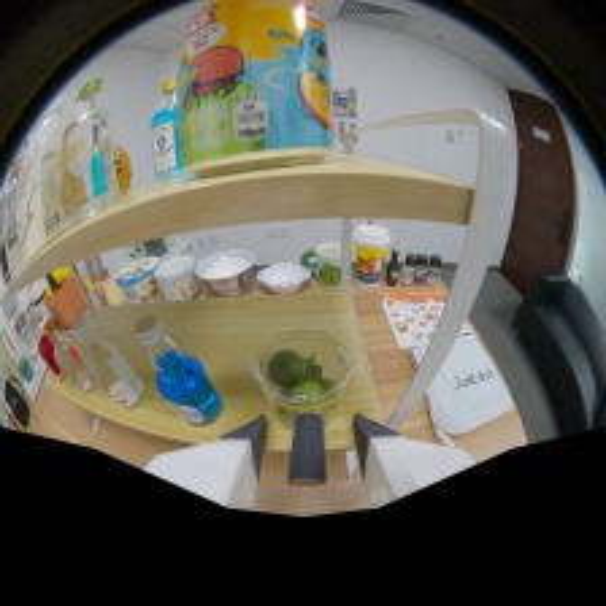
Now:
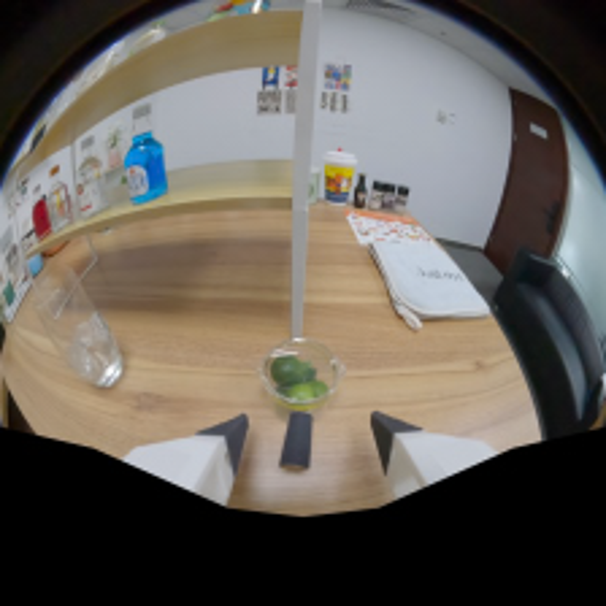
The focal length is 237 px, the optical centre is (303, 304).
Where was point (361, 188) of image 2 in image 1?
[394, 265]
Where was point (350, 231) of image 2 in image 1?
[388, 328]
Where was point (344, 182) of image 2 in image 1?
[378, 263]
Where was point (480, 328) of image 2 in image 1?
[501, 426]
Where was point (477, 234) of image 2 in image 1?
[493, 253]
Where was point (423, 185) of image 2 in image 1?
hidden
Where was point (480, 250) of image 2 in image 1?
[496, 269]
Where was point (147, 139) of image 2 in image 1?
[179, 372]
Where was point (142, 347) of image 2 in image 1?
hidden
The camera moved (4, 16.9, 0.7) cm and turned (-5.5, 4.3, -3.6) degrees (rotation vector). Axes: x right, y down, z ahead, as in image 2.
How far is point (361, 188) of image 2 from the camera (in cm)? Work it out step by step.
In image 1: (394, 265)
Lens distortion: too large to triangulate
Depth ≈ 55.5 cm
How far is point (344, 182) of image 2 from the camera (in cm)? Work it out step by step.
In image 1: (378, 263)
Lens distortion: too large to triangulate
Depth ≈ 53.3 cm
